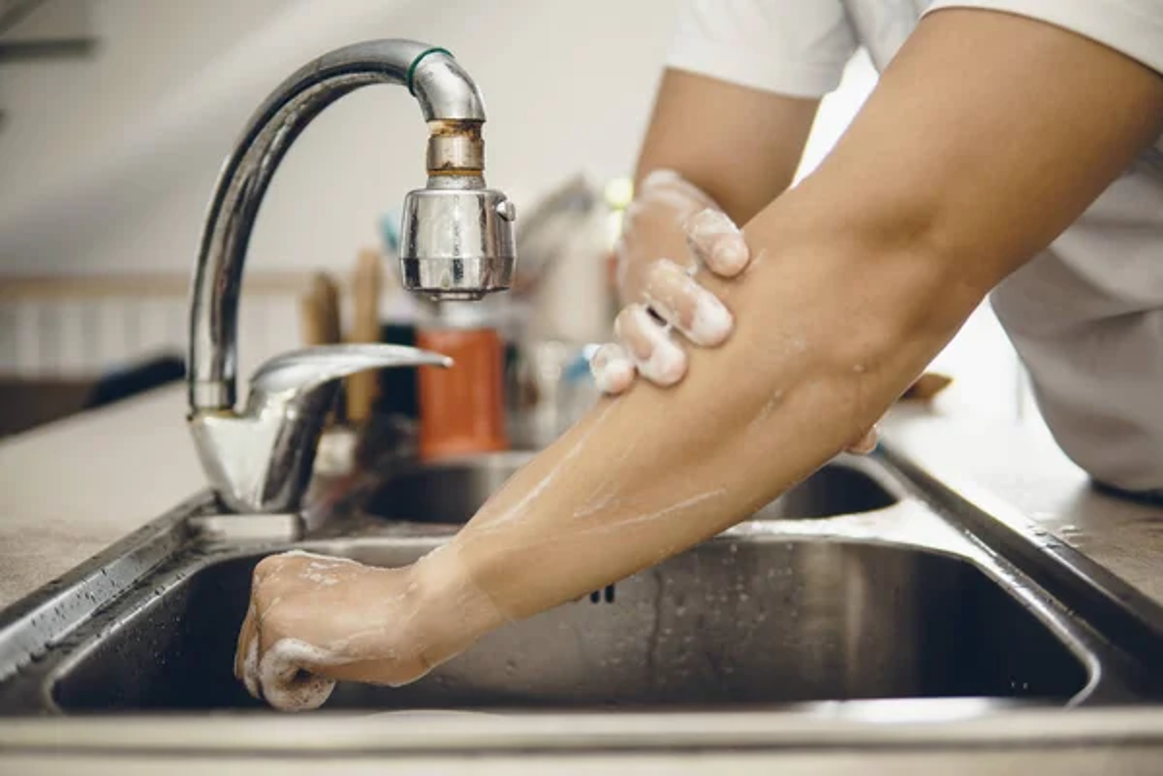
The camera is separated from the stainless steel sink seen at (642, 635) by 86.5 centimetres.
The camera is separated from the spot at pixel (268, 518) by 86.8 centimetres.
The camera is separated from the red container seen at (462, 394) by 118.2 centimetres.
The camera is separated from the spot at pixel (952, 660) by 80.8 centimetres.
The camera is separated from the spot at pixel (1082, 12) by 62.7 centimetres.
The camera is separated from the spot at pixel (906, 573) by 83.5 centimetres.
